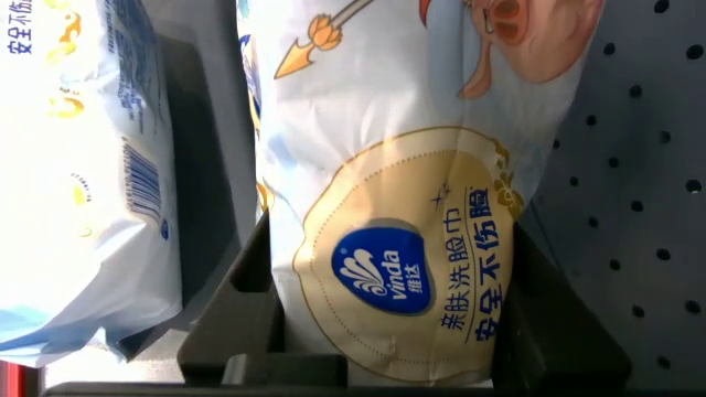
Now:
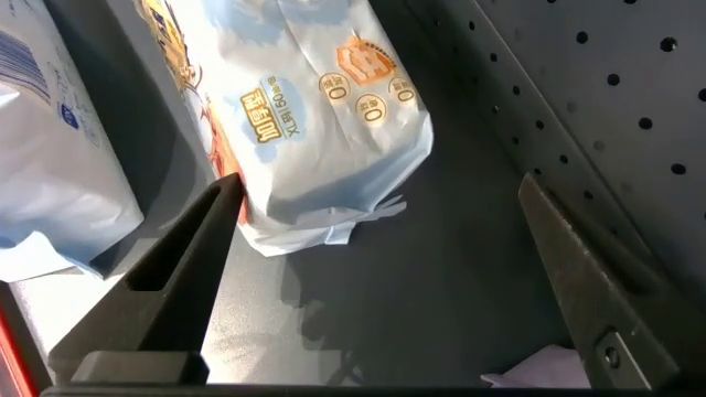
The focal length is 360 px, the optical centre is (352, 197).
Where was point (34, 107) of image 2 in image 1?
[150, 233]
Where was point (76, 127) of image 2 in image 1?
[167, 237]
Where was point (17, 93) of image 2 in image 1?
[144, 223]
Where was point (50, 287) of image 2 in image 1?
[75, 355]
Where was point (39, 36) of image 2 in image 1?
[164, 154]
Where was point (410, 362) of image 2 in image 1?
out of view
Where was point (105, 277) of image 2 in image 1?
[128, 360]
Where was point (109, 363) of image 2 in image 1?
on the gripper
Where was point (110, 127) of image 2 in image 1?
[179, 212]
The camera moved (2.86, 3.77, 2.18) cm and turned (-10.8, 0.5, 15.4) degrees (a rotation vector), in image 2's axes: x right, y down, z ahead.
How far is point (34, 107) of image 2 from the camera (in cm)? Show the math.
Same point in image 1: (150, 233)
Lens distortion: small
Corrected for the turn = (150, 233) rotated by (10.8, -0.5, -15.4) degrees = (157, 218)
Parallax in x = 157 - 34 = 123 px
Pixels from centre = 157 - 352 = -195 px
Depth = (focal length * move right - pixels from centre * move ahead) / parallax = (360 * 2.86 - (-195) * 2.18) / 123 = (1029.6 - (-425.1)) / 123 = 1454.7 / 123 = 11.8 cm
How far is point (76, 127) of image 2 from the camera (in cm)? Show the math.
Same point in image 1: (167, 237)
Lens distortion: small
Corrected for the turn = (167, 237) rotated by (10.8, -0.5, -15.4) degrees = (174, 217)
Parallax in x = 174 - 76 = 98 px
Pixels from centre = 174 - 352 = -178 px
Depth = (focal length * move right - pixels from centre * move ahead) / parallax = (360 * 2.86 - (-178) * 2.18) / 98 = (1029.6 - (-388.04)) / 98 = 1417.64 / 98 = 14.5 cm
